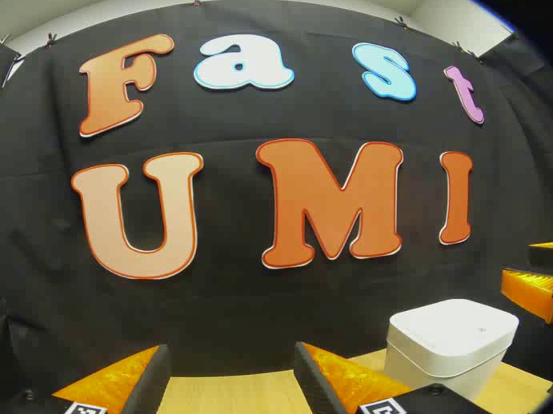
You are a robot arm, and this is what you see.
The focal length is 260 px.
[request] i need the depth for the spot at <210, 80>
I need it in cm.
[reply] 52.8 centimetres
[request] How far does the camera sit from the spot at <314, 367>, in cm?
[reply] 10.2 centimetres
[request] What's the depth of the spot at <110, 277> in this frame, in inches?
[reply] 20.0 inches
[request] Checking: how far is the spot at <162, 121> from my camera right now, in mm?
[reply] 518 millimetres
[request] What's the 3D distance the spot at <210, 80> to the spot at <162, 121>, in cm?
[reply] 16.2 centimetres
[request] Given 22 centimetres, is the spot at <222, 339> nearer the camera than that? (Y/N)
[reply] N
